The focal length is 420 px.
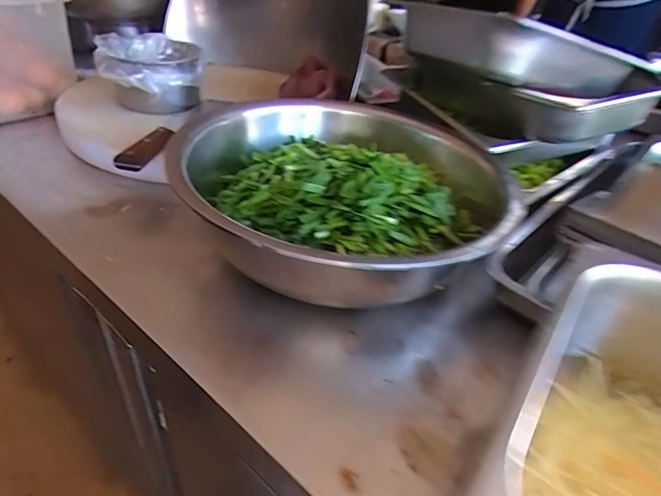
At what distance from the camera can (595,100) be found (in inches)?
19.46

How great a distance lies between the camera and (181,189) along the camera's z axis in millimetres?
367

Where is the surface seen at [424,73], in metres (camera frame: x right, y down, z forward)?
(0.142, -0.263, 0.640)

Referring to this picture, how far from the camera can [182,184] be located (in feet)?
1.220

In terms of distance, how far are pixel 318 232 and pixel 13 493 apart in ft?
3.502

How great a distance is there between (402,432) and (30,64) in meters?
0.782

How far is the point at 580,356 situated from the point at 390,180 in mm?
233

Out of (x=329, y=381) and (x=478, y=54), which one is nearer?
(x=329, y=381)

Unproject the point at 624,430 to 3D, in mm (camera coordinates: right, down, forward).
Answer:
(208, 129, 299)

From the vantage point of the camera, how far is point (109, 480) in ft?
3.249

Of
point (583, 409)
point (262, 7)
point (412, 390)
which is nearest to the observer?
point (583, 409)

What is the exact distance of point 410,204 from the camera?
0.433m

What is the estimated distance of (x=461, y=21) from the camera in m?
0.518

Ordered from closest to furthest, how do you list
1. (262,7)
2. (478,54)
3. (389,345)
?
(389,345), (478,54), (262,7)

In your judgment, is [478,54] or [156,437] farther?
[156,437]

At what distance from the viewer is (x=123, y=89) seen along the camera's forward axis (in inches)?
26.03

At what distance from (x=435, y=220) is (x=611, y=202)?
17.9cm

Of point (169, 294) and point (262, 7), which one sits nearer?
point (169, 294)

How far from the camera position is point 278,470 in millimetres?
311

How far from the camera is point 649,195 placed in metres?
0.398

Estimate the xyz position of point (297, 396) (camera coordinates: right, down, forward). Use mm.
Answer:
(-28, 123, 352)

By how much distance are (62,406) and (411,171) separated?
1.119m

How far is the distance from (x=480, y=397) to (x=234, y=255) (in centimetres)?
25.2
